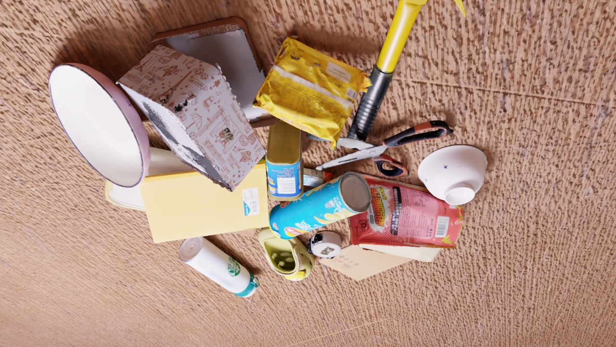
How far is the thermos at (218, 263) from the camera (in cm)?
100.9
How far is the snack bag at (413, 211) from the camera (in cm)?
78.9
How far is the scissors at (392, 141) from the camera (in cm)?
70.0
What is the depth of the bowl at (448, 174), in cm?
75.7
